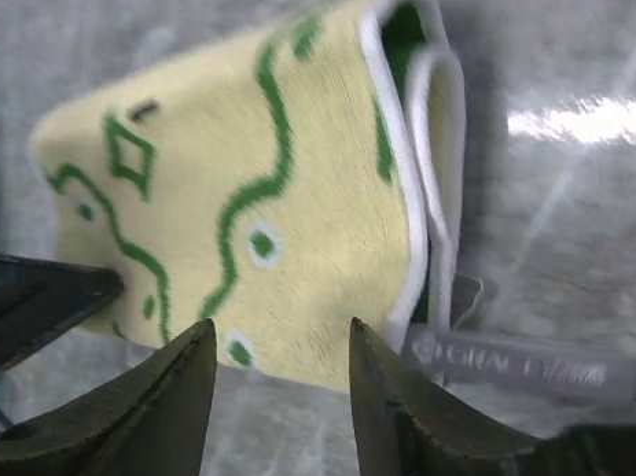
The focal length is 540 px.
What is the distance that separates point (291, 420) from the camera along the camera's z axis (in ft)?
0.715

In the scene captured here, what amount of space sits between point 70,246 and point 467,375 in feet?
0.842

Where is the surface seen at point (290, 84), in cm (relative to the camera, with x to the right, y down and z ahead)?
(-0.9, -4.8, 17.1)

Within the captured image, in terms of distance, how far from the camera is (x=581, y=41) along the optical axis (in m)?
0.138

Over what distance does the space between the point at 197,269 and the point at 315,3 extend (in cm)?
11.7

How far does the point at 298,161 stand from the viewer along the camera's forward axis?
0.596 ft

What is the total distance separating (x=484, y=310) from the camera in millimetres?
159

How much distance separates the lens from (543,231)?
5.75 inches

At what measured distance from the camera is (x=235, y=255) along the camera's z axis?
21.7 centimetres

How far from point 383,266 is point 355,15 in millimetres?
69

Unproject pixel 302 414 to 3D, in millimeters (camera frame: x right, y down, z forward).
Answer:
(-6, 71, 213)

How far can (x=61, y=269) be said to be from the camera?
25.1 cm

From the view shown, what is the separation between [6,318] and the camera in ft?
0.775

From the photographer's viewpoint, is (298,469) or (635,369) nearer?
(635,369)

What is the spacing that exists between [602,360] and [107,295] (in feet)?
0.706

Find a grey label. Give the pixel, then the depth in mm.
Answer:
(529, 362), 142 mm

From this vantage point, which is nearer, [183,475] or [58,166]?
[183,475]
